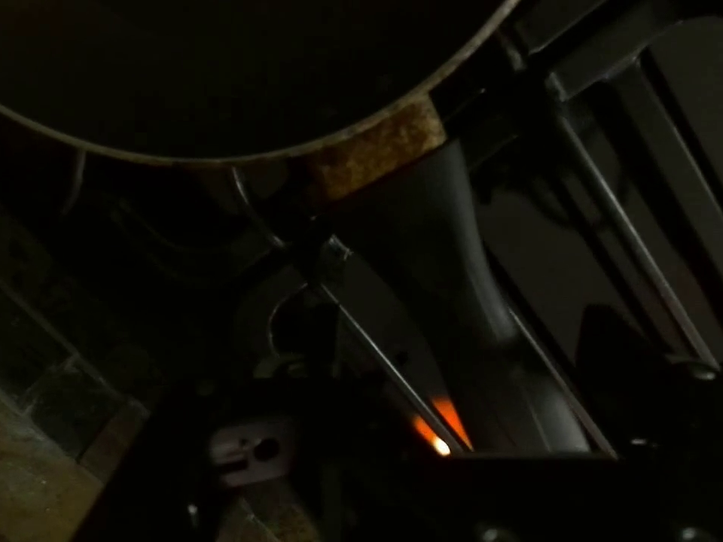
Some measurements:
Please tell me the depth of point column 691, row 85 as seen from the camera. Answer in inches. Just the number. 8.0
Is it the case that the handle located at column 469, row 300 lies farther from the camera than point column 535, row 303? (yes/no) No.
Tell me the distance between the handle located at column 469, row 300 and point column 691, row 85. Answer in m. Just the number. 0.128
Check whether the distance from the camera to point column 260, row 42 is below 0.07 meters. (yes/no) No.
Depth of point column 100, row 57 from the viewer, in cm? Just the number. 16.2
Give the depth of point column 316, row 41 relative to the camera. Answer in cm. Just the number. 15.6
